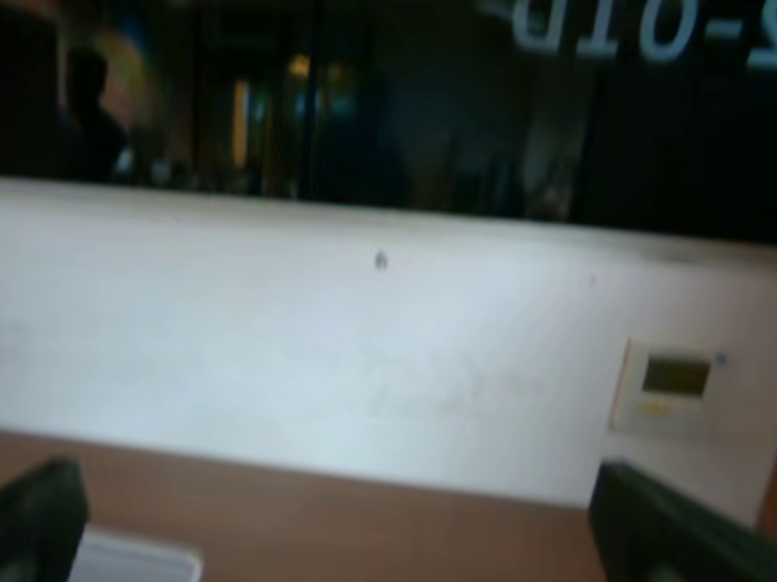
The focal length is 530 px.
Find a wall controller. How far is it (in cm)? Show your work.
Position in the image: (673, 379)
Opposite edges: (620, 384), (716, 397)
Span in pixels = √((716 - 620)² + (397 - 384)²) = 97 px
True span ≈ 12.7 cm
Depth = focal length · true span / span in pixels = 530 · 12.7 / 97 = 69.4 cm
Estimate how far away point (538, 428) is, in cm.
74.0
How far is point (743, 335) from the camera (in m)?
0.675
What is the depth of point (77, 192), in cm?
75.4
